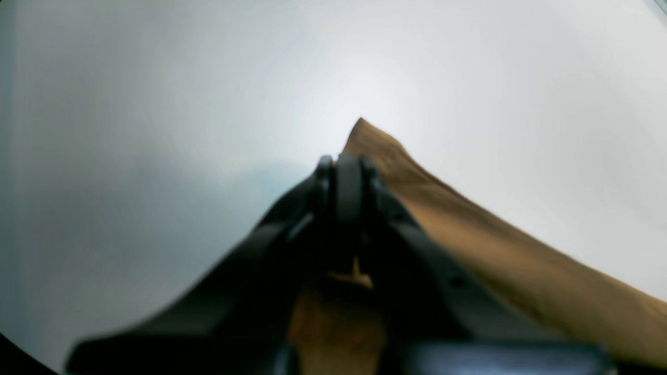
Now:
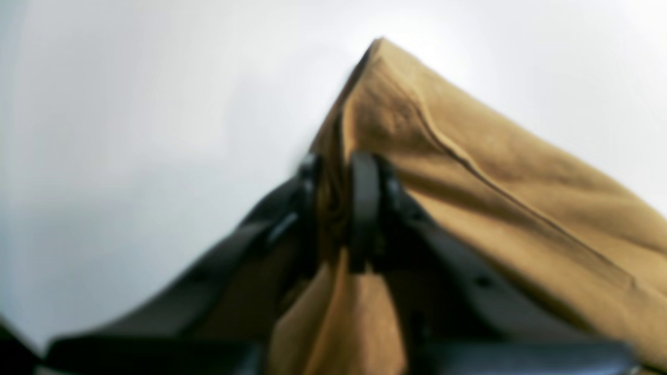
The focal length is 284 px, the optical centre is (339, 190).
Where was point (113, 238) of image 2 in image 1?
[90, 310]
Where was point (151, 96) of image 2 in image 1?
[110, 218]
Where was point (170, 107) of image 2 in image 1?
[122, 222]
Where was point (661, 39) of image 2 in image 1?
[456, 121]
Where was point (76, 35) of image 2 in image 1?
[62, 188]
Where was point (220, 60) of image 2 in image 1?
[153, 189]
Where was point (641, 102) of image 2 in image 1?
[444, 166]
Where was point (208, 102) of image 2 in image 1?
[146, 216]
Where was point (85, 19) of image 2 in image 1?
[67, 176]
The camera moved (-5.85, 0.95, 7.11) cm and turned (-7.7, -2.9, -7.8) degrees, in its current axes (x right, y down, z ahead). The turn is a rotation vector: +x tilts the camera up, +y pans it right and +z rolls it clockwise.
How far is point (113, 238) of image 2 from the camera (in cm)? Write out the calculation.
Match in image 1: (90, 310)
Lens distortion: small
Without the rotation = (90, 310) rotated by (7.7, 2.9, 7.8) degrees = (113, 233)
Parallax in y = 233 − 238 = -5 px, too small to triangulate
Depth by eye ≈ 9.4 cm
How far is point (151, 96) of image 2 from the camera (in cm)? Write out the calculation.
Match in image 1: (110, 218)
Lens distortion: small
Without the rotation = (110, 218) rotated by (7.7, 2.9, 7.8) degrees = (133, 150)
Parallax in y = 150 − 96 = 54 px
Pixels from centre = 150 − 190 = -40 px
Depth = (focal length × move down − pixels from centre × move ahead) ÷ parallax = (284 × 0.95 − (-40) × 7.11) ÷ 54 = (269.8 − (-284.4)) ÷ 54 = 554.2 ÷ 54 = 10.3 cm
